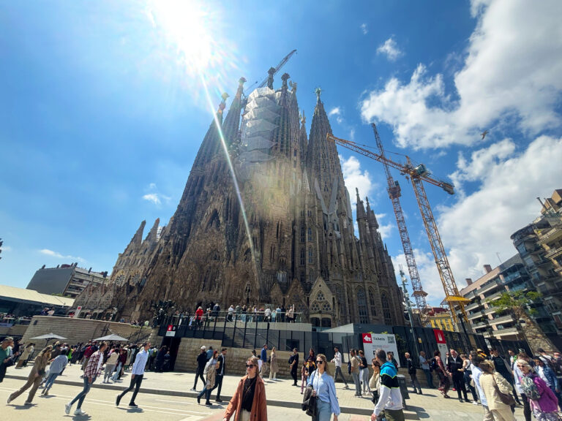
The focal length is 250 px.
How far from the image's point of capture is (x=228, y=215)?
139 feet

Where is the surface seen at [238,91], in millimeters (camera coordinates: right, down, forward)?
(-12249, -34025, 71438)

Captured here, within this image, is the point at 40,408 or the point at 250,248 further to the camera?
the point at 250,248

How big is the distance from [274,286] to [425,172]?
43.2 meters

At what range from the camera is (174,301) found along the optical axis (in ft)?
113

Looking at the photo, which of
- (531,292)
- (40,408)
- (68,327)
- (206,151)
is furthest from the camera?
(206,151)

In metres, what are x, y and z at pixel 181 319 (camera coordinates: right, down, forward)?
(-7.61, 8.28, 19.02)

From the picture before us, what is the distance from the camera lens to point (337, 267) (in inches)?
1540

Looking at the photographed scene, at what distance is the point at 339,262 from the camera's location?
131 ft

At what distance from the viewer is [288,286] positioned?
3378cm

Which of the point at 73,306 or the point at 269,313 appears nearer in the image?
the point at 269,313

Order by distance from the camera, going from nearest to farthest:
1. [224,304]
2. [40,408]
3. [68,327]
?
[40,408], [68,327], [224,304]

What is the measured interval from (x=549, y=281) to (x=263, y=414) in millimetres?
54997

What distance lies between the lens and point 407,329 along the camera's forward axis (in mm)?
14281

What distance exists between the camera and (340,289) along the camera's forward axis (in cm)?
3725

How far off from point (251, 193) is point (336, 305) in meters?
22.3

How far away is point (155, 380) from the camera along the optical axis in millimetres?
11500

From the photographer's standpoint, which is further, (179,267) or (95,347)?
(179,267)

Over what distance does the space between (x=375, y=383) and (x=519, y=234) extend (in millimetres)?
55343

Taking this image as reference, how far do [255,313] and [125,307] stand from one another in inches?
1066

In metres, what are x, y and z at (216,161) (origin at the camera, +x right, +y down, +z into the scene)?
(-14.06, -10.73, 54.22)

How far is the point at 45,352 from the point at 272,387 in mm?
7978

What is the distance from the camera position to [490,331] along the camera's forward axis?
47375mm
